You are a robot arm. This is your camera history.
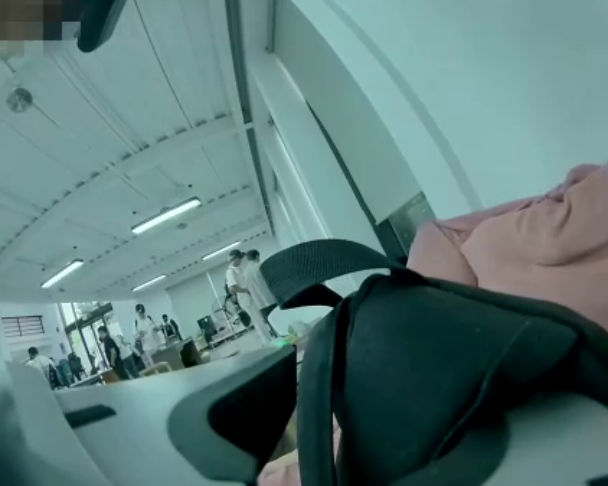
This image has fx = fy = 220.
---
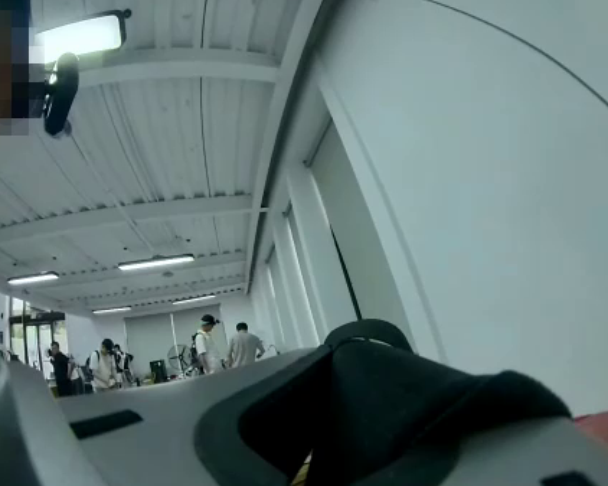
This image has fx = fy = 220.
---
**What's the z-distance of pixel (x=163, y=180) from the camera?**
2.17m

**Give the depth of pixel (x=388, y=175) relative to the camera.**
0.77m

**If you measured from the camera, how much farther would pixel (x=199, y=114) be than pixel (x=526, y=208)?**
1.24m

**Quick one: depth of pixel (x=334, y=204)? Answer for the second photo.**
1.63m

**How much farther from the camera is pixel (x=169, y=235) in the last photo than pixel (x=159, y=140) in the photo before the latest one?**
0.95m

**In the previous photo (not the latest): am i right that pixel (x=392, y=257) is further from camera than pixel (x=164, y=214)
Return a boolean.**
false

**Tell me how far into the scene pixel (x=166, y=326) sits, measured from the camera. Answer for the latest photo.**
4.76m

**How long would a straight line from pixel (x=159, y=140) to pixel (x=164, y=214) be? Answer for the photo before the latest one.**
1.29m

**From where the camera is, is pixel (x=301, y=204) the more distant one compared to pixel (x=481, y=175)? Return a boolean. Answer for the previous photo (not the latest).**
true

